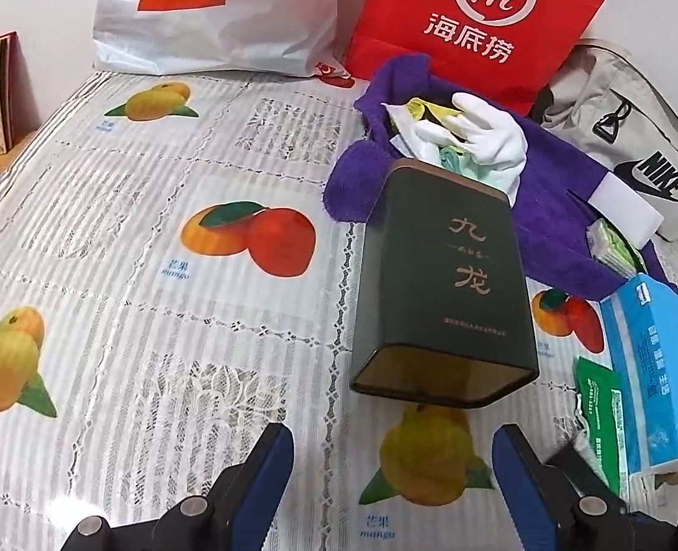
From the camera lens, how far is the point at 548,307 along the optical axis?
0.261 meters

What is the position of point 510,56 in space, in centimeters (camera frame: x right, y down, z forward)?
(17.4, -25.0, 33.9)

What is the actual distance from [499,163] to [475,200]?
0.110m

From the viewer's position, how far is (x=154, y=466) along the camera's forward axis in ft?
0.474

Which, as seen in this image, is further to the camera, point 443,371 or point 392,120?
point 392,120

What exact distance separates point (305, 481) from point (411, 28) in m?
0.406

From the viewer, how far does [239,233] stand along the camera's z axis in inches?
9.03

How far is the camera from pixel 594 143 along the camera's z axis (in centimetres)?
37.3

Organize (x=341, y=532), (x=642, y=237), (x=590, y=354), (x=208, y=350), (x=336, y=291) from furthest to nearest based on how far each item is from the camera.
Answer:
(x=642, y=237)
(x=590, y=354)
(x=336, y=291)
(x=208, y=350)
(x=341, y=532)

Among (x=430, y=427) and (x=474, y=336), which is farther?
(x=430, y=427)

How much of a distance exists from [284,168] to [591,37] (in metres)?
0.445

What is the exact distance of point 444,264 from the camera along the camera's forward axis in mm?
168

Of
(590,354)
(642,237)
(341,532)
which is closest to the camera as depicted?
(341,532)

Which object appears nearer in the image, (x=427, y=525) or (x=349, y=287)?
(x=427, y=525)

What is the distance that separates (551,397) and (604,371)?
62 mm

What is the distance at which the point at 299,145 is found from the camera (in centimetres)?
29.2

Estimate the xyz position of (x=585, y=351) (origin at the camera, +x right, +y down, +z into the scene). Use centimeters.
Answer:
(19.0, 5.4, 24.7)

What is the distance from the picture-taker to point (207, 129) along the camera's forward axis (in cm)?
28.0

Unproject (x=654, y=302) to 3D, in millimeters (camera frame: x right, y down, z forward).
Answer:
(241, 11, 221)

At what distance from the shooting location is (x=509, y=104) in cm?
38.9

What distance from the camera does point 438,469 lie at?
173 millimetres

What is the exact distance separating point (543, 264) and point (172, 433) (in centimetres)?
26.8

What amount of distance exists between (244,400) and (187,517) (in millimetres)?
107
